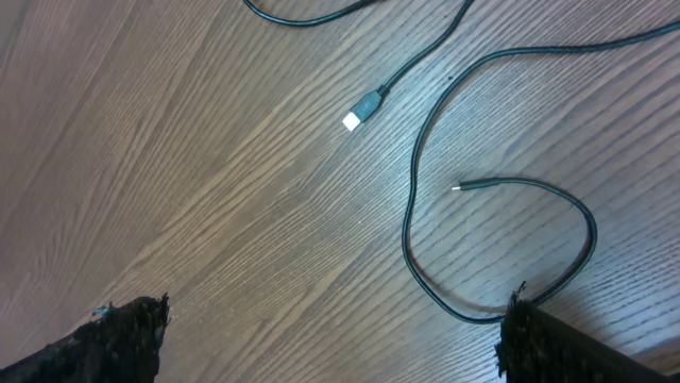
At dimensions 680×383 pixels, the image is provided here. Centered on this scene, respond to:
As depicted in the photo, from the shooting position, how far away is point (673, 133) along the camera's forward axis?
232 mm

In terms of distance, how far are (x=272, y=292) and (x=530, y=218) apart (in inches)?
10.33

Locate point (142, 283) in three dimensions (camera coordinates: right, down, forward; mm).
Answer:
(-258, 124, 455)

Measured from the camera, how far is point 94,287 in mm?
496

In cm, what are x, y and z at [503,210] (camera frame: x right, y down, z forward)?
(13.4, 1.6, 27.8)

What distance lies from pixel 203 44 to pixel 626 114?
38.5 centimetres

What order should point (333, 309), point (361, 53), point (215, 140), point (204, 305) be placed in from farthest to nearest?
point (204, 305) → point (215, 140) → point (333, 309) → point (361, 53)

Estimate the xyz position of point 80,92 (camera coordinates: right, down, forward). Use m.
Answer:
(-0.343, -0.131, 0.455)

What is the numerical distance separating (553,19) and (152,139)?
0.421 meters

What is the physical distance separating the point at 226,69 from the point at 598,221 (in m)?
0.362

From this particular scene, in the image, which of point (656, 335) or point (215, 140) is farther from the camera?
point (215, 140)

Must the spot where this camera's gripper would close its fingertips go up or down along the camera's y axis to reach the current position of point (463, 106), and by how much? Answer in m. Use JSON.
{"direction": "up", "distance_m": 0.102}

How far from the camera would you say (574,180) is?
10.10 inches

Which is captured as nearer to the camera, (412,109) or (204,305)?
(412,109)

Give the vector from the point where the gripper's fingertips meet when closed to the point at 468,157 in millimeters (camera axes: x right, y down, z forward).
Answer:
(108, -61, 188)

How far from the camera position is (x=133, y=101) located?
42.0 centimetres

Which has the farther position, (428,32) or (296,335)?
(296,335)

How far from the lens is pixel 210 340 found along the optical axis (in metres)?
0.421

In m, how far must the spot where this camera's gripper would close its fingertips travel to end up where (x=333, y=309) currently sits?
0.269

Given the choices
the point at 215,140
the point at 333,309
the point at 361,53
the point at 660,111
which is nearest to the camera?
the point at 660,111

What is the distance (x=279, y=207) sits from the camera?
1.177 ft

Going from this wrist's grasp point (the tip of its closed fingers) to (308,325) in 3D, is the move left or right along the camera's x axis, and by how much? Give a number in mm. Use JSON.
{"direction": "left", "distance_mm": 30}

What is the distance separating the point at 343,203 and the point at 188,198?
0.196 metres

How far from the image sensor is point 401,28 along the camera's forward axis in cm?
29.0

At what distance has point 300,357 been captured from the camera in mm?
373

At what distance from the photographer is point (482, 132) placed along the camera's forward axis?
0.907 feet

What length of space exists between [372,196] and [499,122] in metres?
0.122
